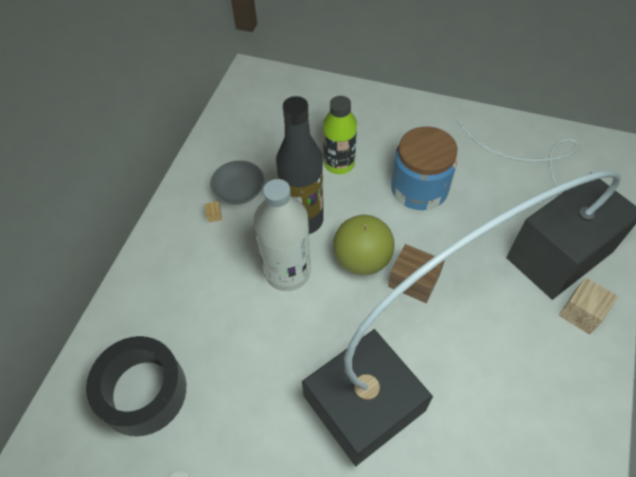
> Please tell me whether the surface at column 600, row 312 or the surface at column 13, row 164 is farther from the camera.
surface at column 13, row 164
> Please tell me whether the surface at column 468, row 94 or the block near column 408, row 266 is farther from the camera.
surface at column 468, row 94
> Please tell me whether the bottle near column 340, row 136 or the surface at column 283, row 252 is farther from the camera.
bottle near column 340, row 136
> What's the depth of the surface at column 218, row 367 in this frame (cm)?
73.4
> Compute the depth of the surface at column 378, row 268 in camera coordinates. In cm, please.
76.2
